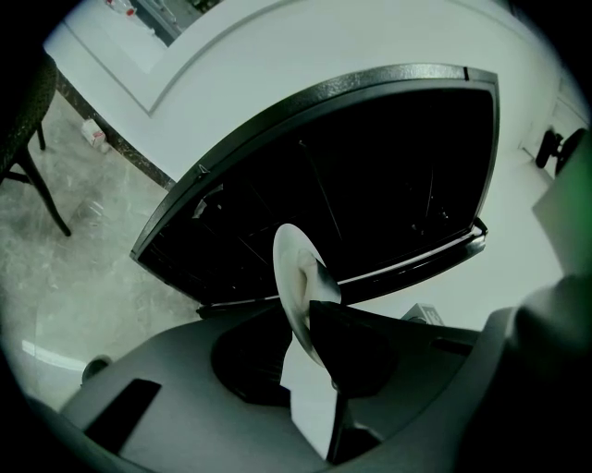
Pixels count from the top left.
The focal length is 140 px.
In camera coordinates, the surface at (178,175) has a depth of 48.5 cm.
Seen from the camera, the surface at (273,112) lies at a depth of 11.6 cm.
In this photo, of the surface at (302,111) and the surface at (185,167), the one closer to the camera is the surface at (302,111).
